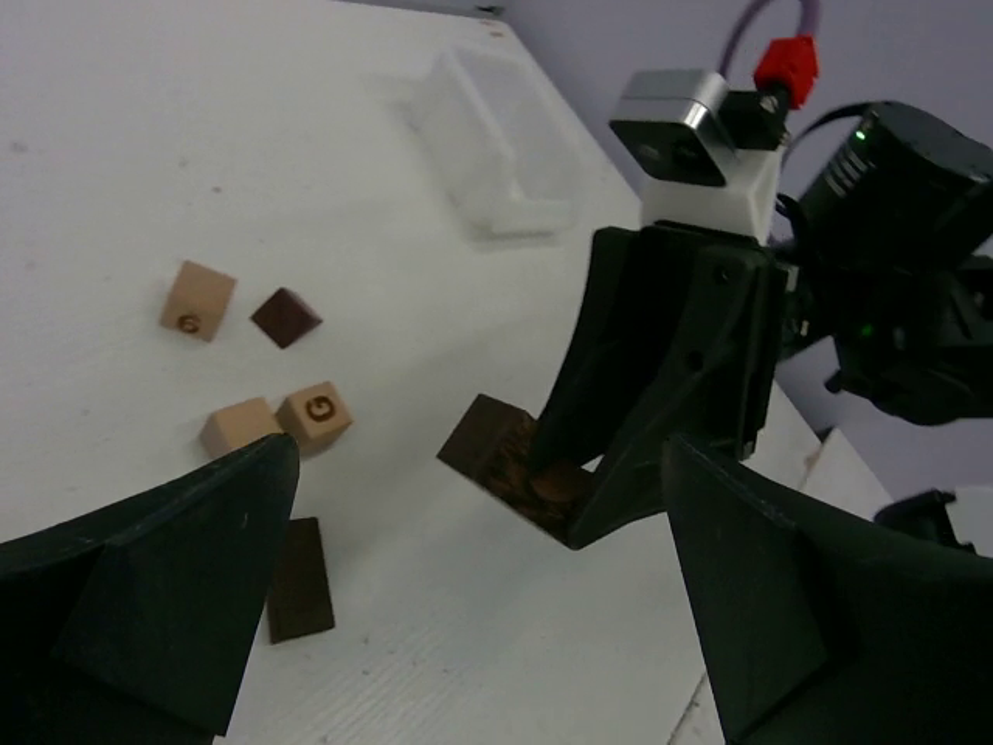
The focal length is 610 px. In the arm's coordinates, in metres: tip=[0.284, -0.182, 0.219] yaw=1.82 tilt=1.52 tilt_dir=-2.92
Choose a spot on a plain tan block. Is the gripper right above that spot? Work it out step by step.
Plain tan block: pixel (233, 427)
Spot straight below the gripper: (253, 667)
Error right in the image ~ -0.045 m
Error up in the image ~ 0.104 m
Image right, in the arm's axes = (cos(yaw), sin(yaw)) = (cos(1.82), sin(1.82)) = (-0.247, 0.969)
Image up, in the arm's axes = (-sin(yaw), cos(yaw)) = (-0.969, -0.247)
Move = error right * image right + error up * image up = -0.045 * (-0.247, 0.969) + 0.104 * (-0.969, -0.247) = (-0.090, -0.069) m
Goal = tip + move = (0.284, -0.182) + (-0.090, -0.069) = (0.194, -0.251) m
Length of the move = sqrt((-0.090)**2 + (-0.069)**2) = 0.113 m
Lined up (within 0.02 m)? 0.113 >= 0.02, so no
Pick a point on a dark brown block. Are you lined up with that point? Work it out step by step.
Dark brown block: pixel (284, 317)
Spot straight below the gripper: (253, 667)
Error right in the image ~ -0.035 m (measured in the arm's xy plane; from this camera angle, the point appears right of the landing spot)
Error up in the image ~ 0.199 m
Image right, in the arm's axes = (cos(yaw), sin(yaw)) = (cos(1.82), sin(1.82)) = (-0.247, 0.969)
Image up, in the arm's axes = (-sin(yaw), cos(yaw)) = (-0.969, -0.247)
Move = error right * image right + error up * image up = -0.035 * (-0.247, 0.969) + 0.199 * (-0.969, -0.247) = (-0.184, -0.083) m
Goal = tip + move = (0.284, -0.182) + (-0.184, -0.083) = (0.100, -0.265) m
Length of the move = sqrt((-0.184)**2 + (-0.083)**2) = 0.202 m
Lined up (within 0.02 m)? 0.202 >= 0.02, so no
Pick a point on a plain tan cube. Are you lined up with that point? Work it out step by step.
Plain tan cube: pixel (202, 291)
Spot straight below the gripper: (253, 667)
Error right in the image ~ -0.084 m
Error up in the image ~ 0.180 m
Image right, in the arm's axes = (cos(yaw), sin(yaw)) = (cos(1.82), sin(1.82)) = (-0.247, 0.969)
Image up, in the arm's axes = (-sin(yaw), cos(yaw)) = (-0.969, -0.247)
Move = error right * image right + error up * image up = -0.084 * (-0.247, 0.969) + 0.180 * (-0.969, -0.247) = (-0.154, -0.126) m
Goal = tip + move = (0.284, -0.182) + (-0.154, -0.126) = (0.130, -0.308) m
Length of the move = sqrt((-0.154)**2 + (-0.126)**2) = 0.199 m
Lined up (within 0.02 m)? 0.199 >= 0.02, so no
